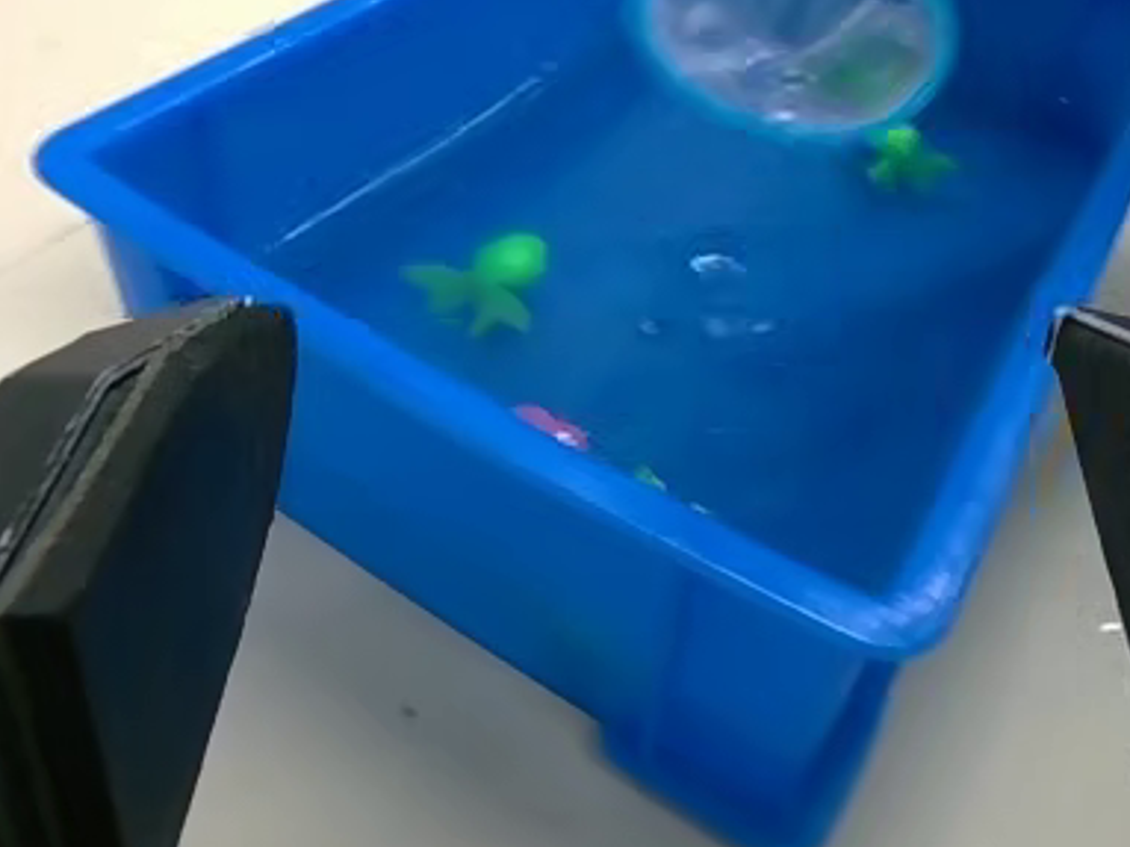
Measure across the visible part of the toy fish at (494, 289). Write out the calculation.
Physical size ≈ 3.1 cm
Endpoints: (433, 310), (545, 273)
Size in the image = √((545 - 433)² + (310 - 273)²) = 118 px
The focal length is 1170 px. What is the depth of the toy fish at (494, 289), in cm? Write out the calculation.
Distance = focal length · physical size / size in the image = 1170 · 3.1 / 118 = 30.7 cm
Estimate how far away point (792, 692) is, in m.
0.187
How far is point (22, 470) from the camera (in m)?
0.064
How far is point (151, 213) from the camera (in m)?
0.220
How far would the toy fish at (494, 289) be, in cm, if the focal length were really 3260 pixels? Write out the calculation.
Distance = focal length · physical size / size in the image = 3260 · 3.1 / 118 = 85.6 cm
